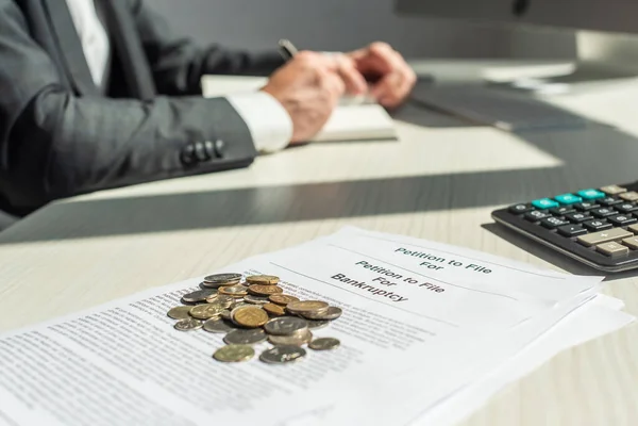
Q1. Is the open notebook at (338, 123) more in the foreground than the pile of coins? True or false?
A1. False

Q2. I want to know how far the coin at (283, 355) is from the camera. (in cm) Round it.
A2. 64 cm

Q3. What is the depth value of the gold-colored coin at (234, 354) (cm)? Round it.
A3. 65 cm

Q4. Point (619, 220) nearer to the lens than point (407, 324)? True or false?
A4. False

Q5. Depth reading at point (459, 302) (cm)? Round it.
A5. 71 cm

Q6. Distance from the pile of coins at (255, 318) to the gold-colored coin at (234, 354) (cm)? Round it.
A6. 4 cm

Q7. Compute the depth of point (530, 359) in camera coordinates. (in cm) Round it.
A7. 65 cm

